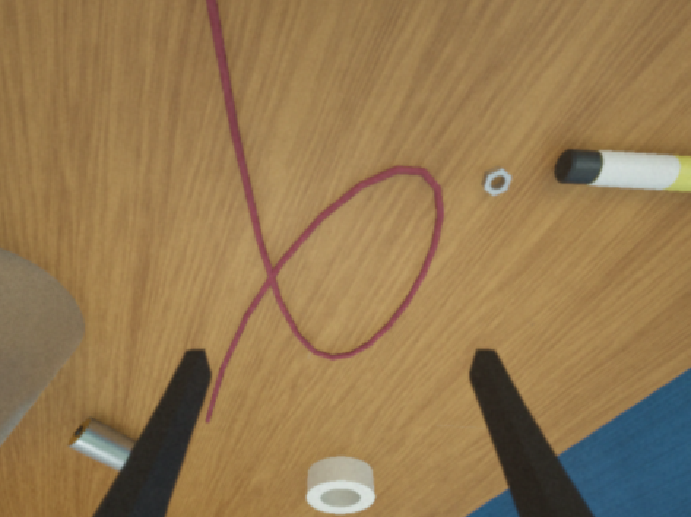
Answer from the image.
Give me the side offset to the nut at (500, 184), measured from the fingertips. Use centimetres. Right 6.8 centimetres.
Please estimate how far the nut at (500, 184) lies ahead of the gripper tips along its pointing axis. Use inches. 3.3 inches.
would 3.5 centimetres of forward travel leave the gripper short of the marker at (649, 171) Yes.
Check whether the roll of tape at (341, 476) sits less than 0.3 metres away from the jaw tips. Yes.
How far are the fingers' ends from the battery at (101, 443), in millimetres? 233 millimetres.
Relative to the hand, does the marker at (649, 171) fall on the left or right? Right.
